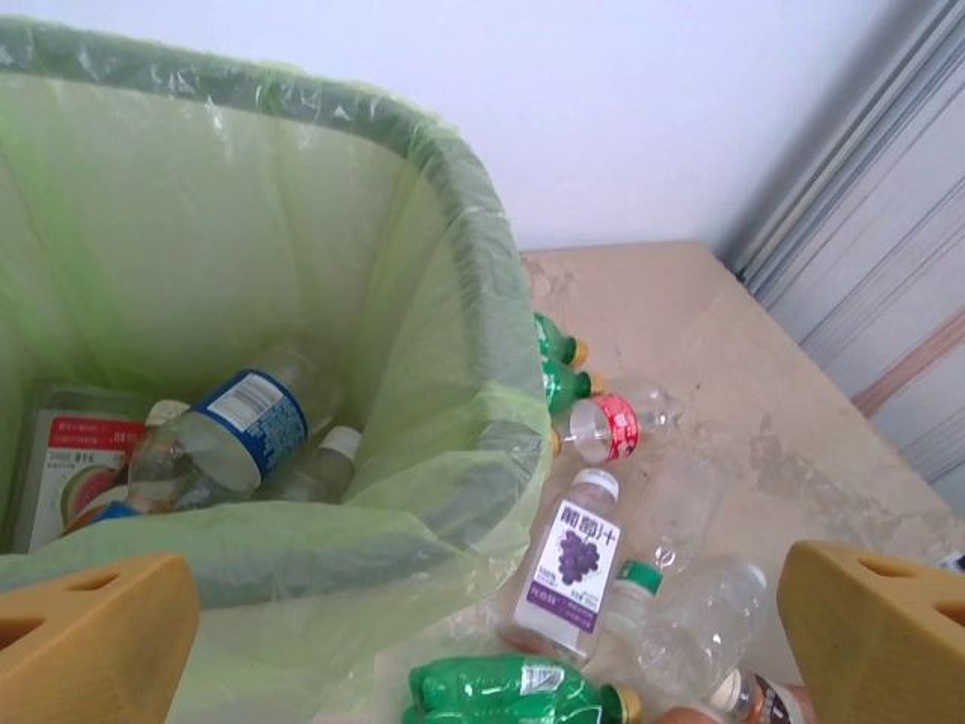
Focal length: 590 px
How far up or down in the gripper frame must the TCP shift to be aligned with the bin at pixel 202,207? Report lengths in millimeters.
Just 10 mm up.
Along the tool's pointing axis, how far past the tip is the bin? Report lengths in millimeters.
235 mm along the approach axis.
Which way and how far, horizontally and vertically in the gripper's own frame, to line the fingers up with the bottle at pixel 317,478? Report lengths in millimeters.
The alignment correction needed for the bottle at pixel 317,478 in the tool frame is 96 mm left and 145 mm down.
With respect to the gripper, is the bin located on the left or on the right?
Confirmed: left.
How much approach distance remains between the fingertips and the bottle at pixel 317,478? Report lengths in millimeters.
Approx. 211 mm.
